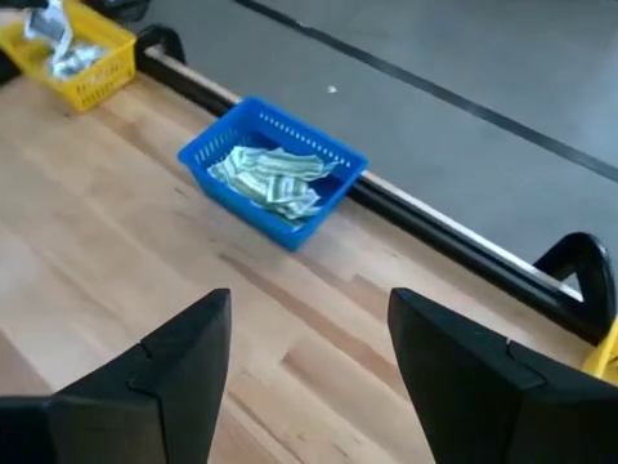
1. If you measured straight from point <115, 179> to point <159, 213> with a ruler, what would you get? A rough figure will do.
72 millimetres.
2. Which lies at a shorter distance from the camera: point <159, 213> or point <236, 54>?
Point <159, 213>.
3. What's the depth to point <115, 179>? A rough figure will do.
445 millimetres.
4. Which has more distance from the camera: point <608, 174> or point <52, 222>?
Point <608, 174>.
